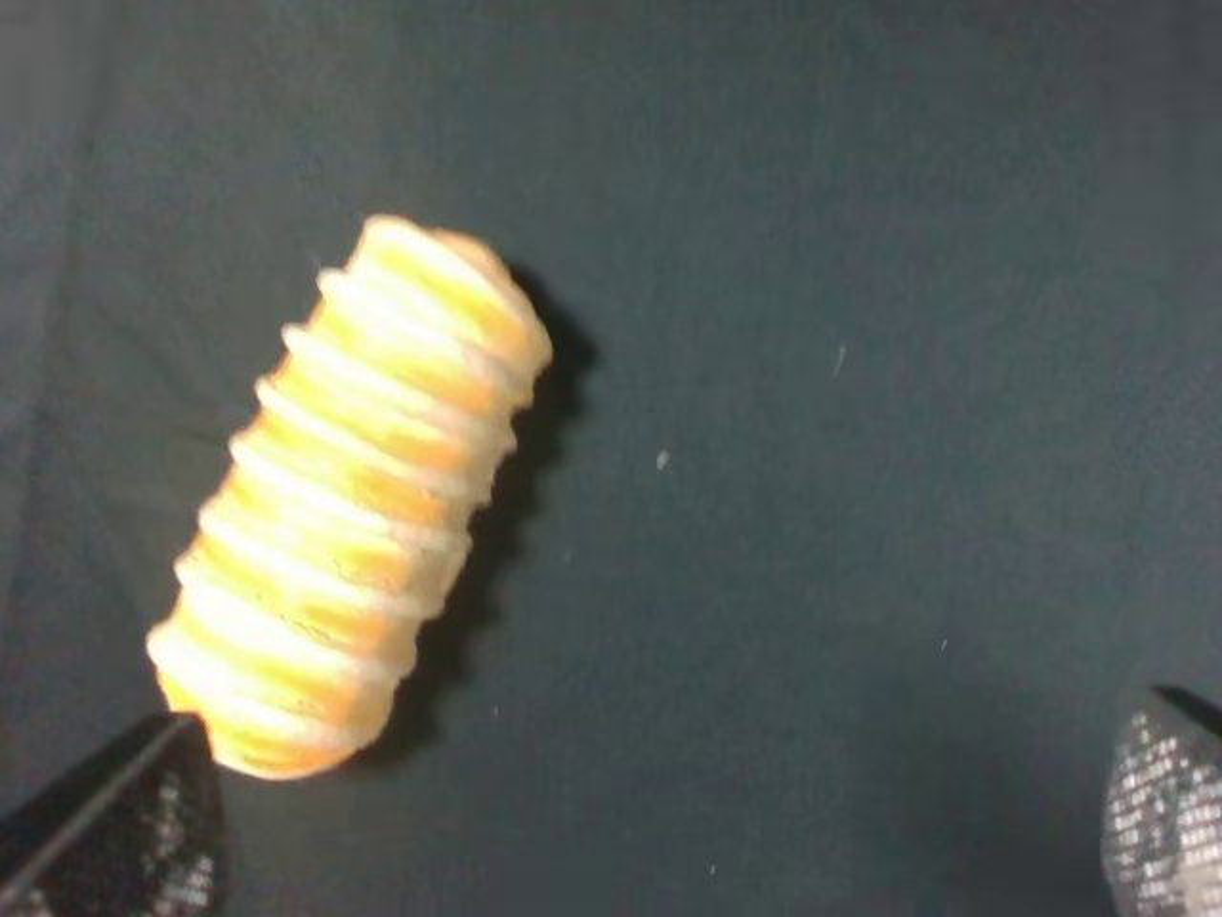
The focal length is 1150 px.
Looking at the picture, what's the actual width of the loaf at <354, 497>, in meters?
0.064 meters
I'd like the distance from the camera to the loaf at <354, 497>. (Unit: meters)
0.279 meters
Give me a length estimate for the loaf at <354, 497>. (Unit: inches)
5.7 inches
